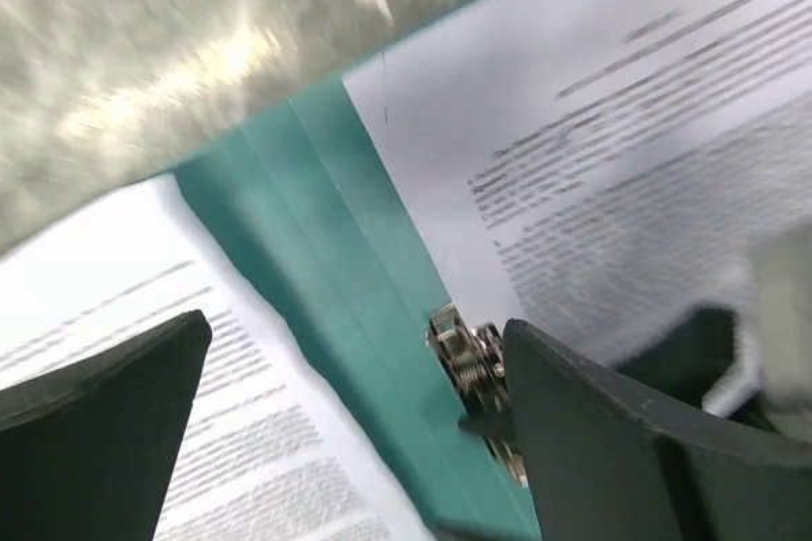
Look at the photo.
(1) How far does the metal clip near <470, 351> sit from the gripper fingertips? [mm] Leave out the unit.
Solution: 99
